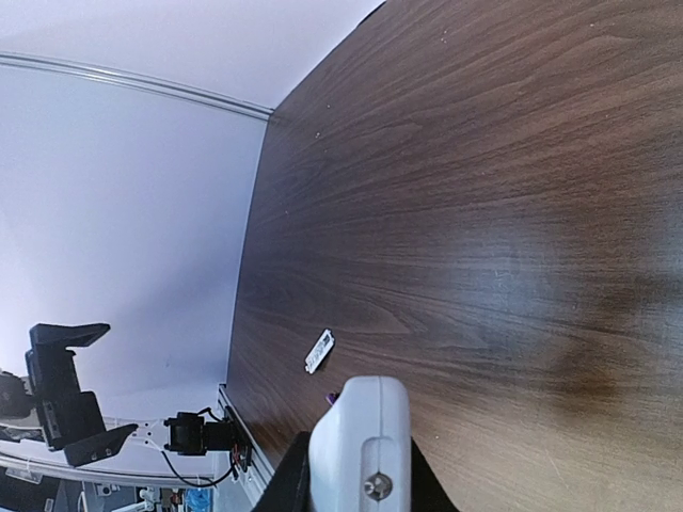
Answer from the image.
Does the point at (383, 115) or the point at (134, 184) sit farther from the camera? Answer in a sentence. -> The point at (134, 184) is the more distant one.
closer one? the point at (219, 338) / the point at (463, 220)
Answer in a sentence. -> The point at (463, 220) is nearer the lens.
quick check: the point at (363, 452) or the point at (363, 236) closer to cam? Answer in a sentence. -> Pretty sure it's the point at (363, 452).
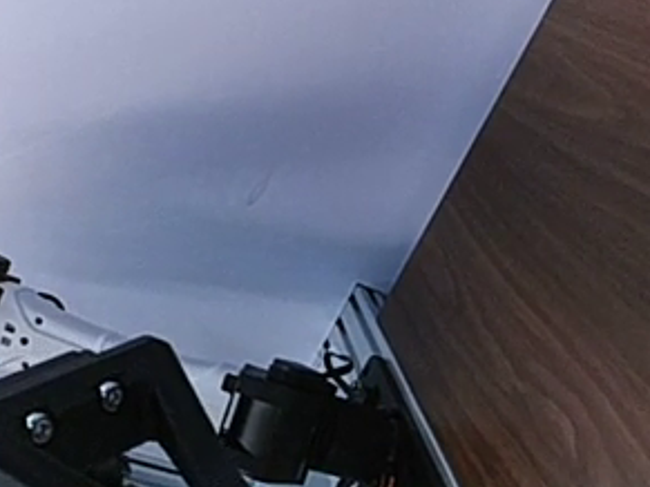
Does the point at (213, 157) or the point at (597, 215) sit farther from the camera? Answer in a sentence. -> The point at (213, 157) is the more distant one.
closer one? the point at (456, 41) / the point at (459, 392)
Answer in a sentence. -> The point at (459, 392) is nearer the lens.
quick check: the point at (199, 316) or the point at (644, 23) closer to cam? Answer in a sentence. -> Pretty sure it's the point at (644, 23).
